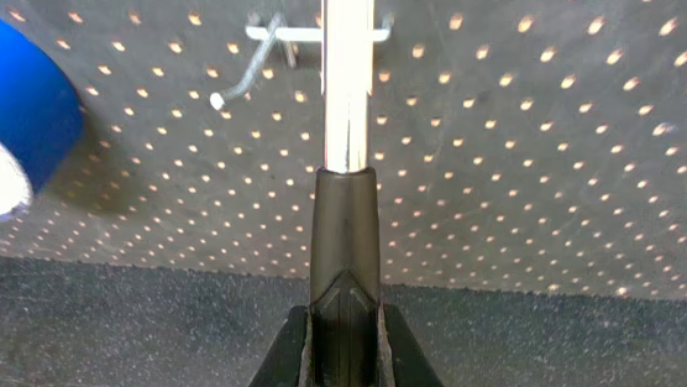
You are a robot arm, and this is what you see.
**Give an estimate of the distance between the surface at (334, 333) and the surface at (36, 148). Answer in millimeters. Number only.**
178

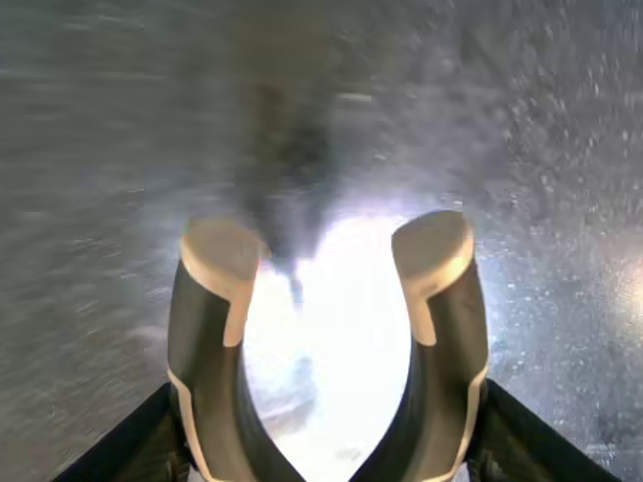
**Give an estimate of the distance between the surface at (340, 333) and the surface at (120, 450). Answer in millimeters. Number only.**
153

